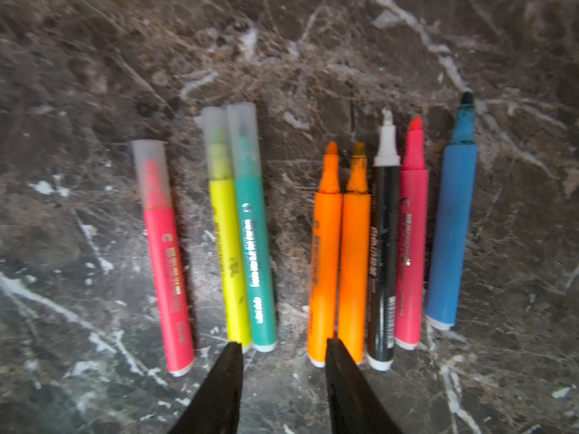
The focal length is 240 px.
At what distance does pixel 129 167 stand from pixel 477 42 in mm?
206

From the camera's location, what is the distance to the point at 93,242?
0.493ft

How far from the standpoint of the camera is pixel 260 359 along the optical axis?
0.532 ft

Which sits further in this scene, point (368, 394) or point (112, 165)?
point (112, 165)

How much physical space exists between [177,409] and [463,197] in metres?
0.221

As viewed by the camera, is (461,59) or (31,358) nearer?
(461,59)

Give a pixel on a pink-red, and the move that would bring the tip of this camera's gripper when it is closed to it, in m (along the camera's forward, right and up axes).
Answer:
(411, 244), offset (0.039, 0.068, 0.036)

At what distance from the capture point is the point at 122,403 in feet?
0.551

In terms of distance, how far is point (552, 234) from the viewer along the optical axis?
0.148 m

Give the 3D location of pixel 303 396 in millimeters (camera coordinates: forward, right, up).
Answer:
(166, 9, -114)

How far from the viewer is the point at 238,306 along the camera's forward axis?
5.56 inches

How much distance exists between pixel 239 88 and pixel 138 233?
0.103 meters

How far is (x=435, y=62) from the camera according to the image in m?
0.134

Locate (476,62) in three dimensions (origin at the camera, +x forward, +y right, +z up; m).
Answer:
(0.134, 0.101, 0.078)

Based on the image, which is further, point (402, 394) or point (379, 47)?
point (402, 394)

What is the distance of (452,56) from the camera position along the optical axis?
133mm

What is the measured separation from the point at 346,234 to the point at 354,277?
24 mm

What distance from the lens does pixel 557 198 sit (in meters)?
0.145
